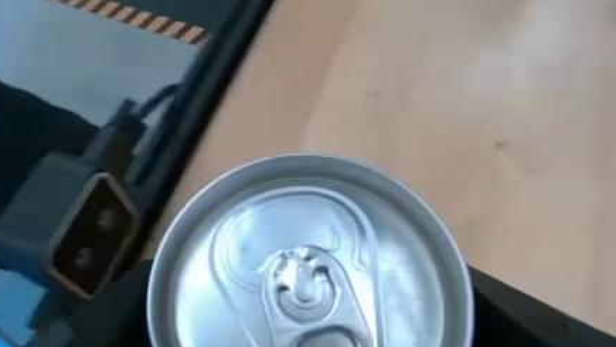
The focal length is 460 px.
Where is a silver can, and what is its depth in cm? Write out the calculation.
Position in the image: (312, 302)
Opposite edges: (147, 308), (472, 308)
Apparent size = 472 - 147 = 325 px
Real size ≈ 5.6 cm
Distance from the camera = focal length * real size / apparent size = 460 * 5.6 / 325 = 7.9 cm
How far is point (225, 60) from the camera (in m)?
0.266
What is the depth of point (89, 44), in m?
1.447
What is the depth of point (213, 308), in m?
0.081
